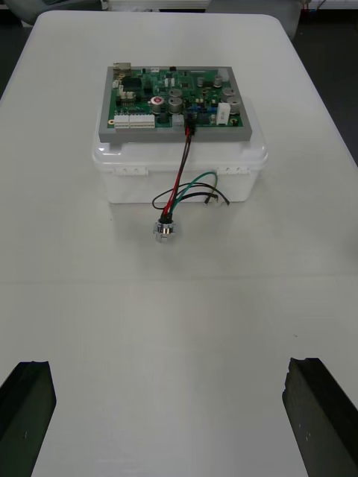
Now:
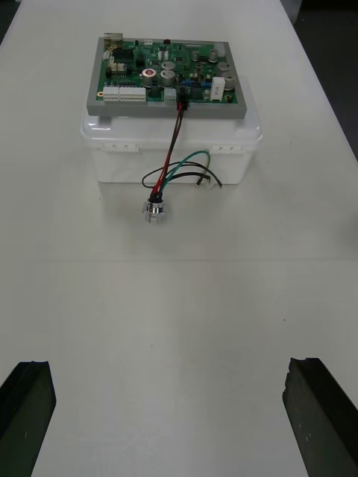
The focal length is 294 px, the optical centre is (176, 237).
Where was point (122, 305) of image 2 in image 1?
[136, 325]
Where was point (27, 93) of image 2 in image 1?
[38, 119]
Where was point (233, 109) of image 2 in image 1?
[239, 132]
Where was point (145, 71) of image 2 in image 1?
[153, 99]
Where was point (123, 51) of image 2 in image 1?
[131, 79]
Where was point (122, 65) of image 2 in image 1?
[131, 94]
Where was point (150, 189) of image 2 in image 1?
[160, 210]
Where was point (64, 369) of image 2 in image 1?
[81, 389]
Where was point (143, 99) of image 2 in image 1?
[152, 125]
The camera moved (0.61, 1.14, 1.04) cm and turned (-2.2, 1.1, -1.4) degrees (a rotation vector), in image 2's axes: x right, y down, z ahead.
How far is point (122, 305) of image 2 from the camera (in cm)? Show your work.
Match in image 1: (136, 325)
Lens distortion: small
With the camera's turn undone = (136, 325) rotated by (2.2, -1.1, 1.4) degrees = (129, 312)
Shift in x = 129 − 122 = 7 px, too small to triangulate
Depth by eye ≈ 38.2 cm
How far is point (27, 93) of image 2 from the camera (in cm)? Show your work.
Match in image 1: (38, 119)
Lens distortion: small
With the camera's turn undone = (38, 119) rotated by (2.2, -1.1, 1.4) degrees = (32, 101)
Shift in y = 101 − 93 = 8 px, too small to triangulate
Depth by eye ≈ 57.5 cm
